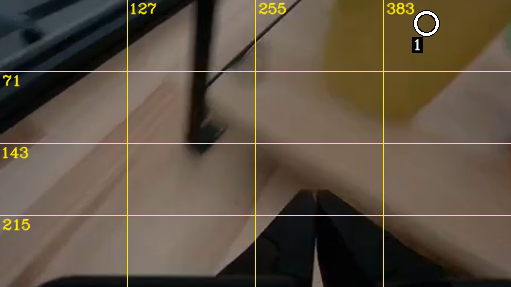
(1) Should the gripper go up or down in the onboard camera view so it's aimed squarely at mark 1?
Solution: up
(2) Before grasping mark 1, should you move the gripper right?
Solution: yes
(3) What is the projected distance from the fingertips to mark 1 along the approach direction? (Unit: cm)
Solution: 6.3 centimetres
